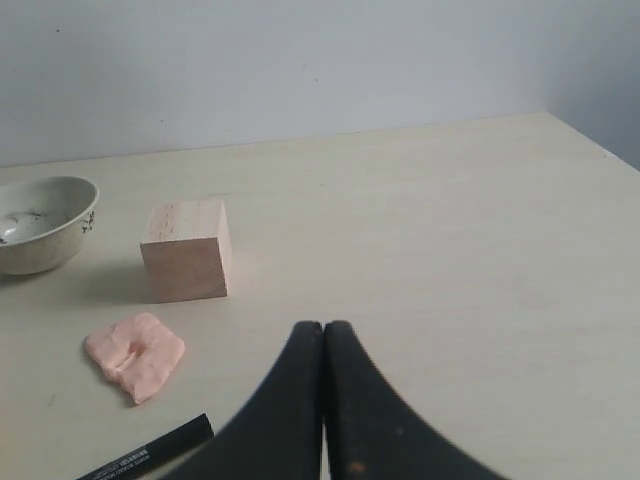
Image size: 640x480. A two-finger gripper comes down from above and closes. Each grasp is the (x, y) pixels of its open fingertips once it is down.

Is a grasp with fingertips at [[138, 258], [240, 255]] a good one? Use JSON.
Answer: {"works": true}

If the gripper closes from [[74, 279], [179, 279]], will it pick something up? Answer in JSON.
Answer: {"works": false, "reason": "slips"}

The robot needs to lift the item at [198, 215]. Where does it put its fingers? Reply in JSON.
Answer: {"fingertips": [[138, 255], [242, 245]]}

